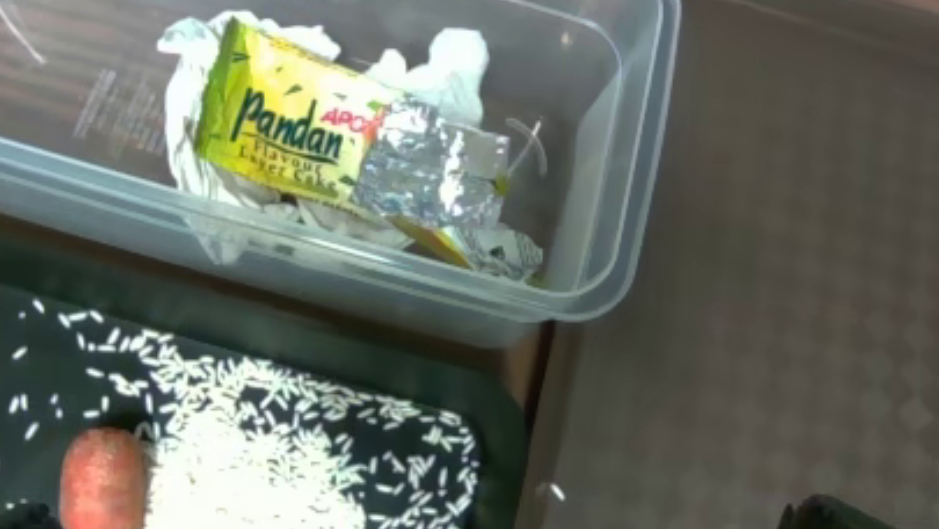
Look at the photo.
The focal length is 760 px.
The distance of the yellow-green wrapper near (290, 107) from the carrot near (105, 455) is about 5.5 in.
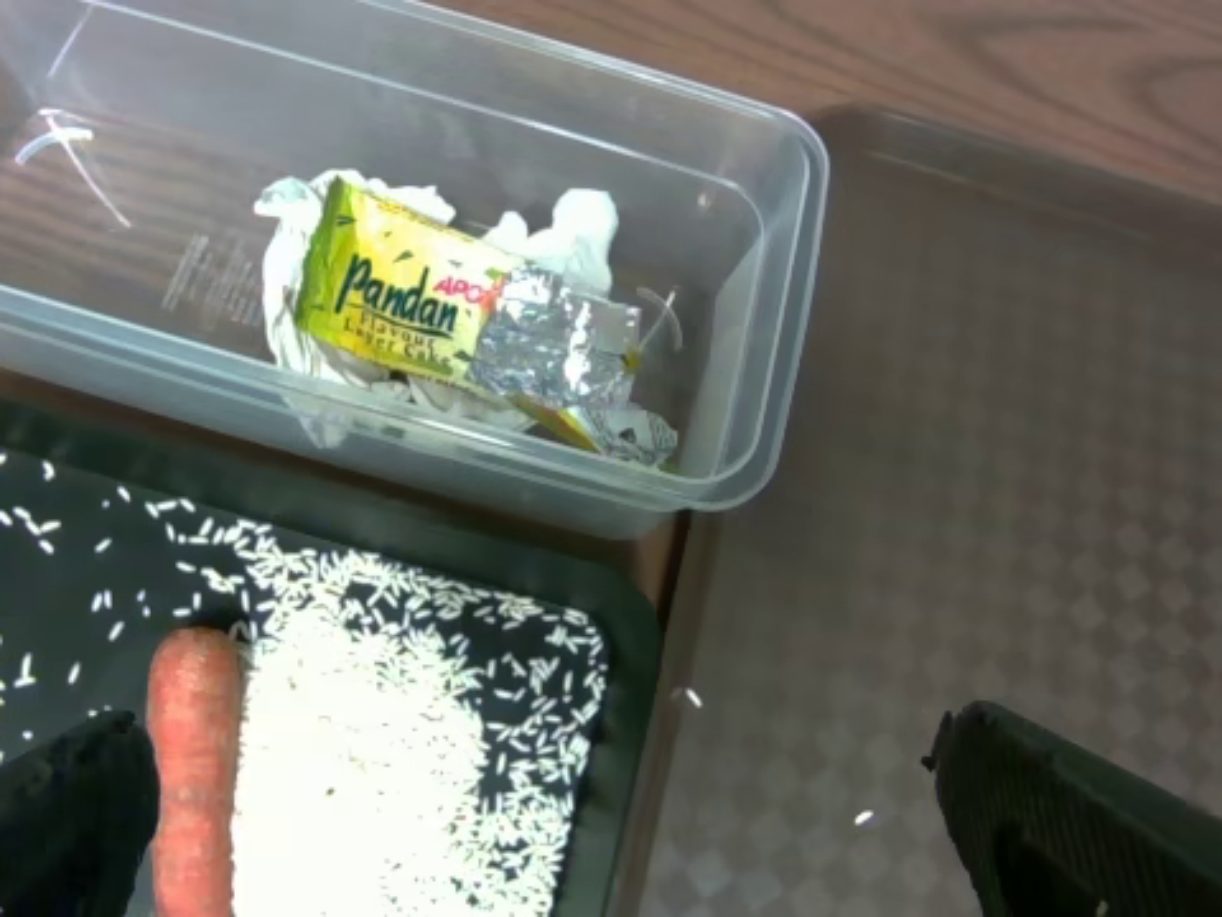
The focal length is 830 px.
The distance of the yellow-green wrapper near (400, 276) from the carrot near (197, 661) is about 5.5 in.
